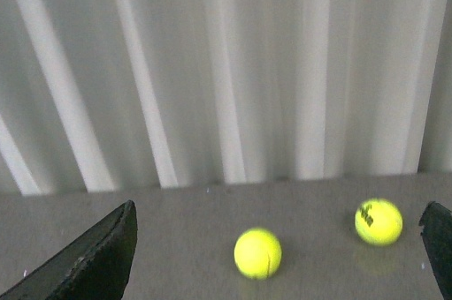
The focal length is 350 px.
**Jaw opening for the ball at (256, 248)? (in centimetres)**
6.5cm

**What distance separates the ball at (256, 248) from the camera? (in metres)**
0.475m

